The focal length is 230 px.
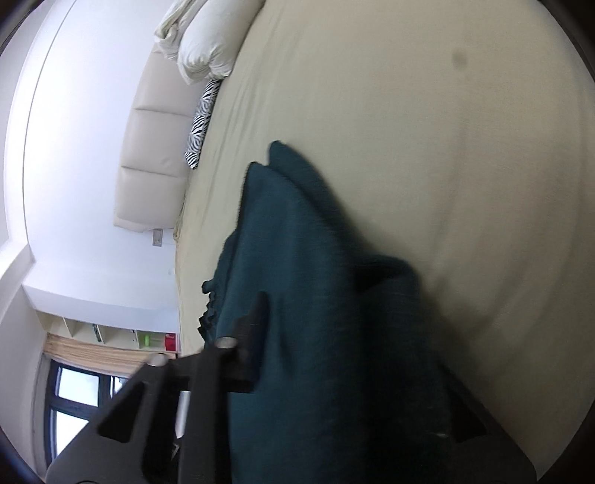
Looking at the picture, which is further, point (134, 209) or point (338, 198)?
point (134, 209)

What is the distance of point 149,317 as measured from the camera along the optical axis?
2.004 meters

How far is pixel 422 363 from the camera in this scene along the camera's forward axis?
2.45 inches

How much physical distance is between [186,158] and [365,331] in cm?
157.5

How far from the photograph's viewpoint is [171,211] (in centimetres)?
155.7

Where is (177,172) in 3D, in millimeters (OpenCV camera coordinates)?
(-860, -551, 1454)

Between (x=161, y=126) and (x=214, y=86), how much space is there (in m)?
0.505

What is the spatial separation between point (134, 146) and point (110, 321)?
1.805 metres

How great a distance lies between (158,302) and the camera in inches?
78.48

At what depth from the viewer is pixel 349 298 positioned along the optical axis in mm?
86

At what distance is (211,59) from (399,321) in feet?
3.709

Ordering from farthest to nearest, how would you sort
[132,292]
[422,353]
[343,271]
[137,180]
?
[132,292] > [137,180] > [343,271] > [422,353]

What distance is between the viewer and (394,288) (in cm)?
8.1

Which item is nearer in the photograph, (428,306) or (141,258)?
(428,306)

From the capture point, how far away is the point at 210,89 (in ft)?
3.603

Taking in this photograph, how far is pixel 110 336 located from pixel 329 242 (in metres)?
3.272

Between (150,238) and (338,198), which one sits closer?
(338,198)

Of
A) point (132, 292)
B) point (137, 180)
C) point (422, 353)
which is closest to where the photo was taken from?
point (422, 353)

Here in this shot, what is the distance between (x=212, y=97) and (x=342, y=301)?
1491 millimetres

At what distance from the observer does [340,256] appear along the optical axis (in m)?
0.098

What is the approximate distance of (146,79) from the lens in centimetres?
109.3

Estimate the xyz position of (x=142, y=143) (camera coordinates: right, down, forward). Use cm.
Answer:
(-109.8, -74.8, 126.2)

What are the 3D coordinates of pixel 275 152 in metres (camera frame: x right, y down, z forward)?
(-0.019, -0.079, 0.179)
